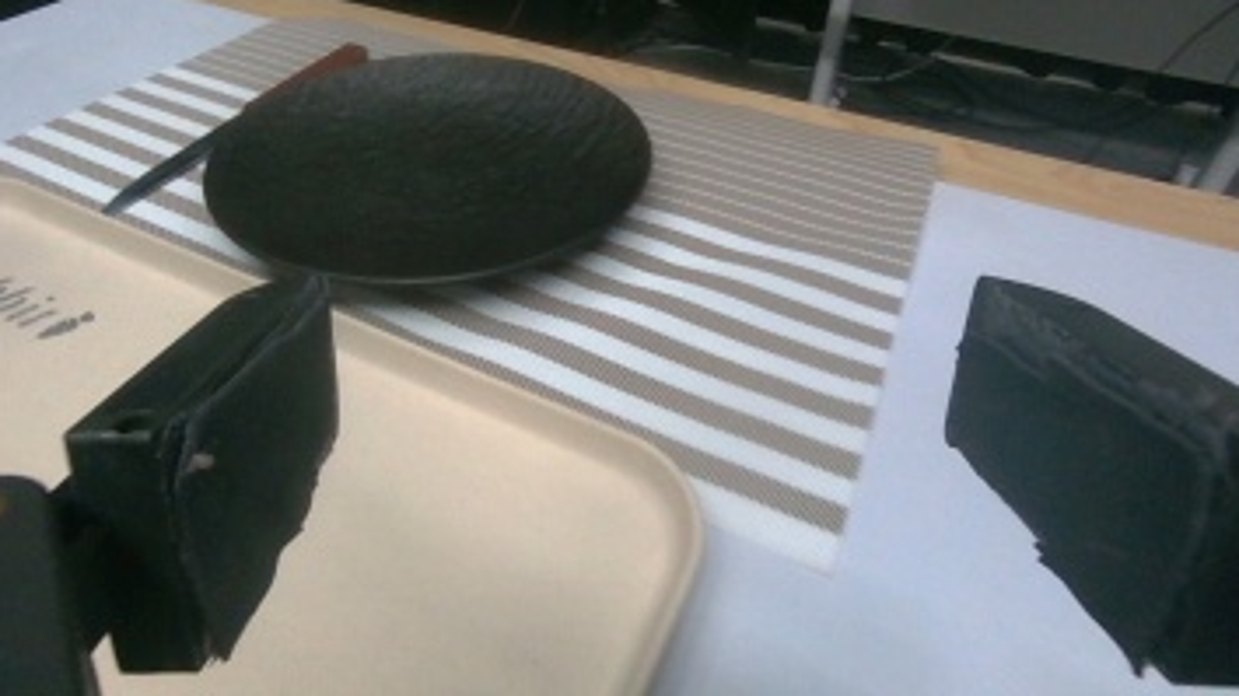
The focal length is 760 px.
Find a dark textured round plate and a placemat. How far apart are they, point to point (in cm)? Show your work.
Dark textured round plate: pixel (435, 166), depth ≈ 37.9 cm
Placemat: pixel (708, 330), depth ≈ 30.0 cm
Offset in the image plane ≈ 14.3 cm
Depth offset = 37.9 − 30.0 = 7.9 cm
Straight-line distance = √(offset in the image plane² + depth offset²) = √(14.3² + 7.9²) = 16.3 cm
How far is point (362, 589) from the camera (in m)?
0.21
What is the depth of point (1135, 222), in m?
0.40
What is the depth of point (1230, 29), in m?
1.30
